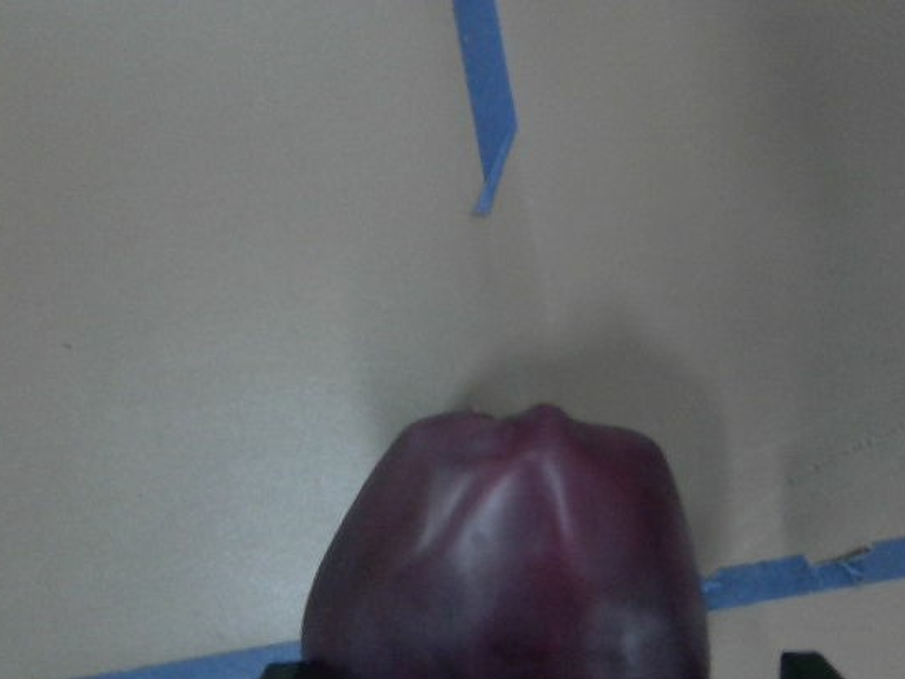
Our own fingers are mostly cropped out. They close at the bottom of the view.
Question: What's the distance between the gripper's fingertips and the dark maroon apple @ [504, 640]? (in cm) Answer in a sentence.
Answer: Measured from the fingertips, the dark maroon apple @ [504, 640] is 3.1 cm away.

